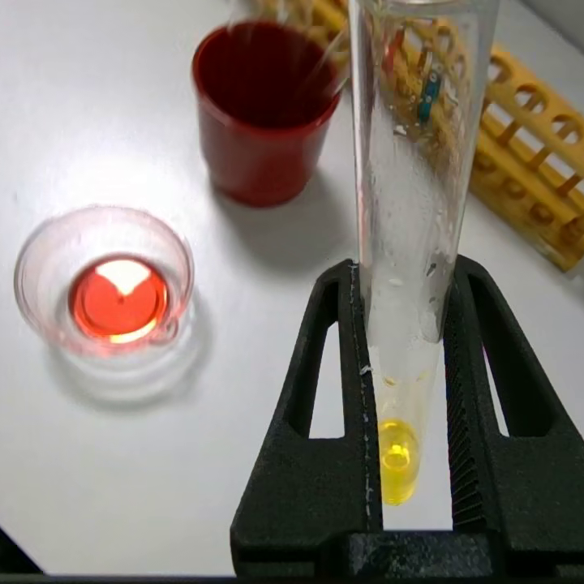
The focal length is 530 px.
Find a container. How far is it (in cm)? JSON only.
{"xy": [105, 279], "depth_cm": 31.6}
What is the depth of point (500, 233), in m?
0.397
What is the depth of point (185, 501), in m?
0.284
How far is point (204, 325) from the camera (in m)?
0.320
